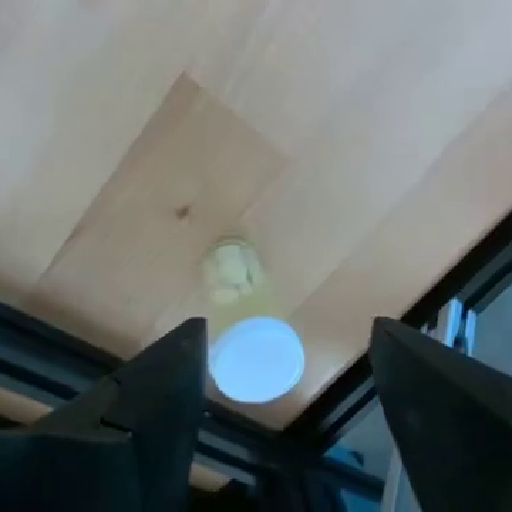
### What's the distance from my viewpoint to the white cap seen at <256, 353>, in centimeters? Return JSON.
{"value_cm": 12.8}

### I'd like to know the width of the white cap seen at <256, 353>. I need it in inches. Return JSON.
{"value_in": 1.1}

